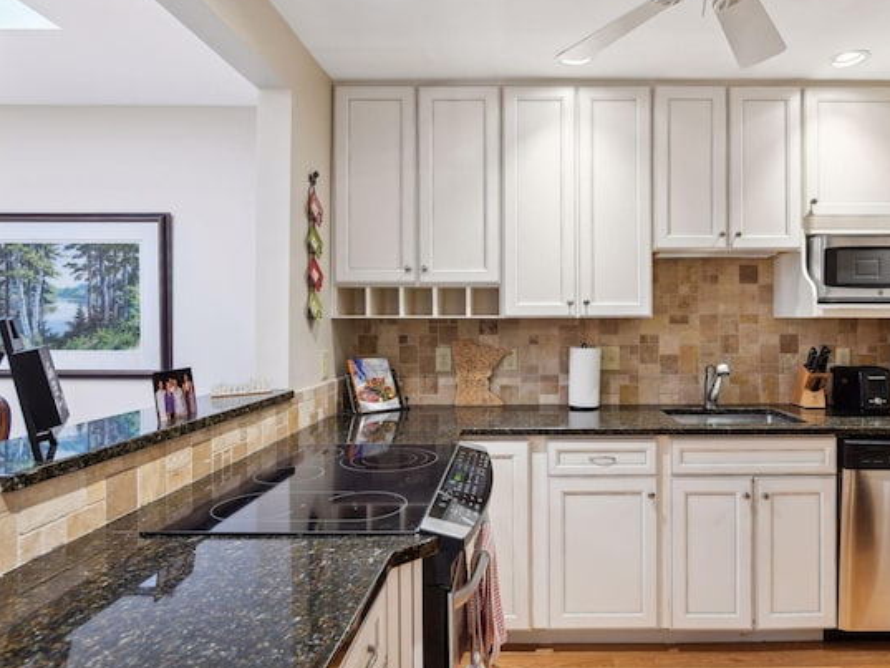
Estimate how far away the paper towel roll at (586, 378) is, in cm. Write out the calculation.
Opposite edges: (585, 345), (583, 410)
Actual size ≈ 29.5 cm
Size in pixels = √((585 - 583)² + (410 - 345)²) = 65 px
Focal length ≈ 610 px
Distance from the camera = focal length × actual size / size in pixels = 610 × 29.5 / 65 = 276.8 cm
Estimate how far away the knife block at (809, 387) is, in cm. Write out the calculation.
Opposite edges: (802, 365), (802, 408)
Actual size ≈ 19.4 cm
Size in pixels = 408 - 365 = 43 px
Distance from the camera = focal length × actual size / size in pixels = 610 × 19.4 / 43 = 275.2 cm
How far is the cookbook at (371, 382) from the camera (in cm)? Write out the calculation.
Opposite edges: (370, 357), (379, 412)
Actual size ≈ 25.1 cm
Size in pixels = √((379 - 370)² + (412 - 357)²) = 56 px
Distance from the camera = focal length × actual size / size in pixels = 610 × 25.1 / 56 = 273.4 cm
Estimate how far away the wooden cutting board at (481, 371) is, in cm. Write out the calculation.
Opposite edges: (479, 340), (479, 406)
Actual size ≈ 31.8 cm
Size in pixels = 406 - 340 = 66 px
Distance from the camera = focal length × actual size / size in pixels = 610 × 31.8 / 66 = 293.9 cm
